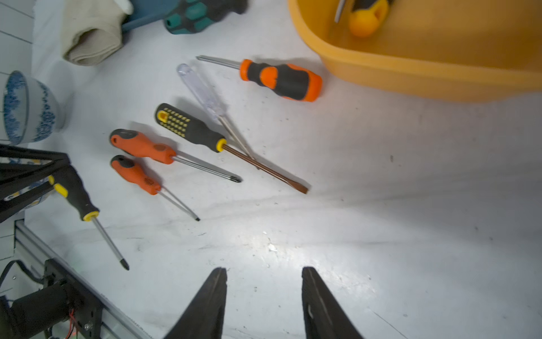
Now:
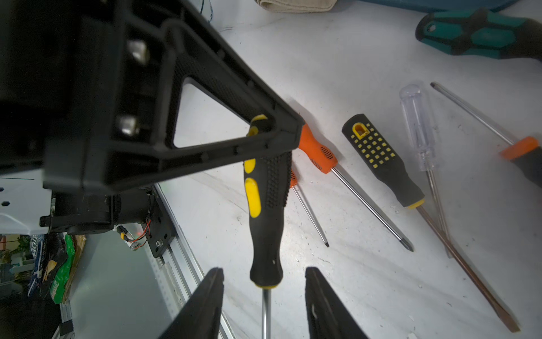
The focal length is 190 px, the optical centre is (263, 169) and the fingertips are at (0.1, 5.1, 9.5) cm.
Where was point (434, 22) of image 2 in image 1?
[167, 18]
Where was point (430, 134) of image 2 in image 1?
[210, 92]
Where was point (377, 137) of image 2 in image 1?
[174, 114]
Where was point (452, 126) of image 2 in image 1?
[221, 79]
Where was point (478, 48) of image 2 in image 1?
[197, 21]
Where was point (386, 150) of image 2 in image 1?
[182, 120]
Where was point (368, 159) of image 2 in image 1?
[178, 133]
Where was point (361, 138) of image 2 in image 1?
[166, 121]
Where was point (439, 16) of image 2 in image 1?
[167, 14]
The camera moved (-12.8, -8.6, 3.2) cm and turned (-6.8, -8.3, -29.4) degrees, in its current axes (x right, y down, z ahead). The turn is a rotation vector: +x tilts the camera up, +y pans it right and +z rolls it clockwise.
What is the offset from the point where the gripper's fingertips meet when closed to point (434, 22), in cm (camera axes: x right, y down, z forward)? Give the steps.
Match in image 1: (167, 18)
Lens distortion: small
With the camera's turn undone = (167, 18) rotated by (6.8, 8.3, 29.4) degrees = (286, -41)
Parallax in x = 286 − 434 = -148 px
Pixels from centre = 286 − 263 = 23 px
Depth = (focal length × move right − pixels from centre × move ahead) ÷ parallax = (190 × (-12.8) − 23 × 3.2) ÷ (-148) = (-2432 − 73.6) ÷ (-148) = -2505.6 ÷ (-148) = 16.9 cm
Right of the camera ≈ 15.4 cm
Down from the camera ≈ -12.3 cm
Offset = (right, down, depth) − fingertips = (15.4, -12.3, 16.9) − (0.1, 5.1, 9.5) = (15.3, -17.4, 7.4) cm
Between the fingers? no
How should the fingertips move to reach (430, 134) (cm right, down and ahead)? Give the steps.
Match in image 1: (210, 92)
Lens distortion: small
With the camera's turn undone = (210, 92) rotated by (6.8, 8.3, 29.4) degrees = (287, 56)
Parallax in x = 287 − 430 = -143 px
Pixels from centre = 287 − 263 = 24 px
Depth = (focal length × move right − pixels from centre × move ahead) ÷ parallax = (190 × (-12.8) − 24 × 3.2) ÷ (-143) = (-2432 − 76.8) ÷ (-143) = -2508.8 ÷ (-143) = 17.5 cm
Right of the camera ≈ 15.5 cm
Down from the camera ≈ -3.0 cm
Offset = (right, down, depth) − fingertips = (15.5, -3.0, 17.5) − (0.1, 5.1, 9.5) = (15.4, -8.1, 8.0) cm
Between the fingers? no
